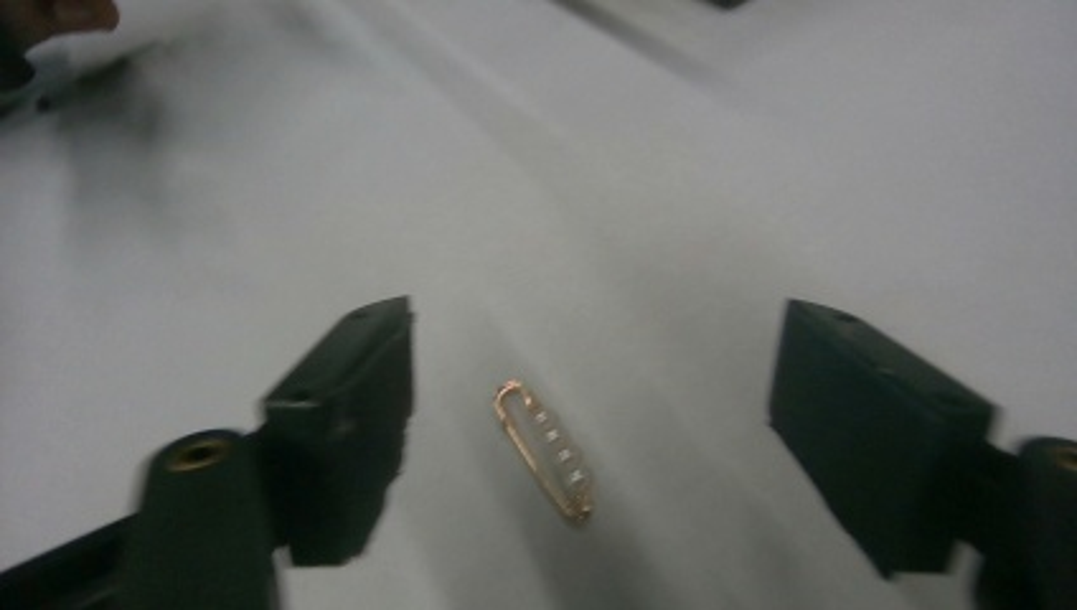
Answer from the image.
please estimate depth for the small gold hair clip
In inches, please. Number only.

5

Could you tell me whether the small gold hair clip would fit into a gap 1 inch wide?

yes

